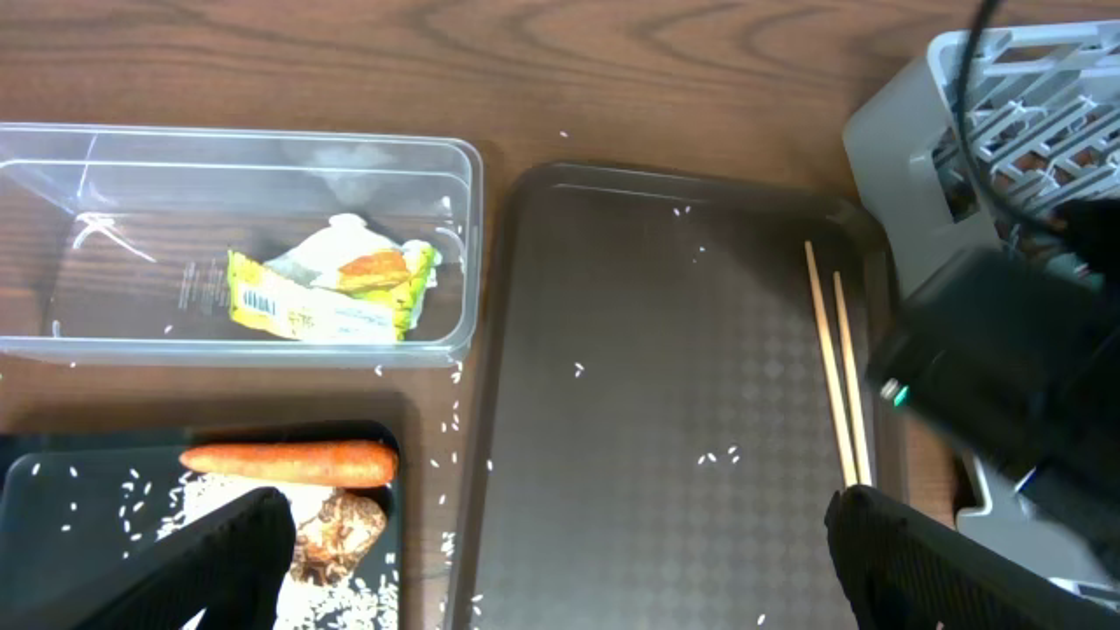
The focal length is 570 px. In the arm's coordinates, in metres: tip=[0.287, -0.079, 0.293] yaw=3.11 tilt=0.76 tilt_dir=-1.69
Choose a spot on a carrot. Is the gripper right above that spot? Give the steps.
Carrot: pixel (343, 464)
Spot straight below the gripper: (522, 495)
Offset right in the image ≈ -0.112 m
Offset up in the image ≈ 0.016 m
Image right, in the arm's axes = (cos(yaw), sin(yaw)) = (cos(3.11), sin(3.11)) = (-1.000, 0.032)
Image up, in the arm's axes = (-sin(yaw), cos(yaw)) = (-0.032, -1.000)
Move = offset right * image right + offset up * image up = -0.112 * (-1.000, 0.032) + 0.016 * (-0.032, -1.000) = (0.111, -0.020) m
New position = tip + move = (0.287, -0.079) + (0.111, -0.020) = (0.398, -0.099) m
Length of the move = sqrt(0.111^2 + (-0.020)^2) = 0.113 m
Lined up (within 0.02 m)? 0.113 >= 0.02, so no
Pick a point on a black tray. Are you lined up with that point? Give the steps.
Black tray: pixel (623, 534)
Spot straight below the gripper: (522, 495)
Offset right in the image ≈ 0.068 m
Offset up in the image ≈ -0.025 m
Image right, in the arm's axes = (cos(yaw), sin(yaw)) = (cos(3.11), sin(3.11)) = (-1.000, 0.032)
Image up, in the arm's axes = (-sin(yaw), cos(yaw)) = (-0.032, -1.000)
Move = offset right * image right + offset up * image up = 0.068 * (-1.000, 0.032) + (-0.025) * (-0.032, -1.000) = (-0.067, 0.027) m
New position = tip + move = (0.287, -0.079) + (-0.067, 0.027) = (0.220, -0.052) m
Length of the move = sqrt((-0.067)^2 + 0.027^2) = 0.072 m
Lined up (within 0.02 m)? 0.072 >= 0.02, so no
